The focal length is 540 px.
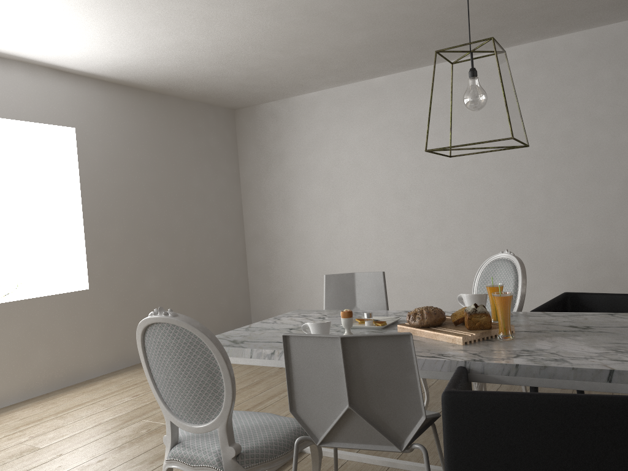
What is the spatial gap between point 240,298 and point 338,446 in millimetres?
4392

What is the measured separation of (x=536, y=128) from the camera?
4.40 m

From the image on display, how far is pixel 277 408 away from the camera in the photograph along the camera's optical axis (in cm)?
314

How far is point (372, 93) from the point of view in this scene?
5109 mm

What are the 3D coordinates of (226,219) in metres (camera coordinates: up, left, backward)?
(0.17, 0.92, -5.72)

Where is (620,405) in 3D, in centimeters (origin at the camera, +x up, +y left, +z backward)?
(-38, -69, -122)

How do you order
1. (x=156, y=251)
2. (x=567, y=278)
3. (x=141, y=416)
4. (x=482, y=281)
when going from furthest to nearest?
(x=156, y=251) → (x=567, y=278) → (x=141, y=416) → (x=482, y=281)

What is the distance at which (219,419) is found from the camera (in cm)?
161

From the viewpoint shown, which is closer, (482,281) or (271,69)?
(482,281)

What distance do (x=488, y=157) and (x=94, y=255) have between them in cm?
333

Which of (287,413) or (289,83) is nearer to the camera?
(287,413)

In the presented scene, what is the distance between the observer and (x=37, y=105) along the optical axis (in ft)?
13.0

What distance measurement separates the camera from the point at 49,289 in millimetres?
4403

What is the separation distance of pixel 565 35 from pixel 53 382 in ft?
15.4

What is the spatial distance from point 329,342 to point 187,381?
0.48 metres

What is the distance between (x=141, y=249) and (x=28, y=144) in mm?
1214

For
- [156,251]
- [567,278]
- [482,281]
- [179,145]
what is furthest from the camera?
[179,145]

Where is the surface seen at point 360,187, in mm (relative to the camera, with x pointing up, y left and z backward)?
(456, -451, -5223)

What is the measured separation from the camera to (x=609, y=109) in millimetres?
4131

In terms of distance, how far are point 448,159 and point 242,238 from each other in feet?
7.82

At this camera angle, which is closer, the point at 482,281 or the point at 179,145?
the point at 482,281

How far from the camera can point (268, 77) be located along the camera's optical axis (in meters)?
4.79

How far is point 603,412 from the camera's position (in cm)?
123
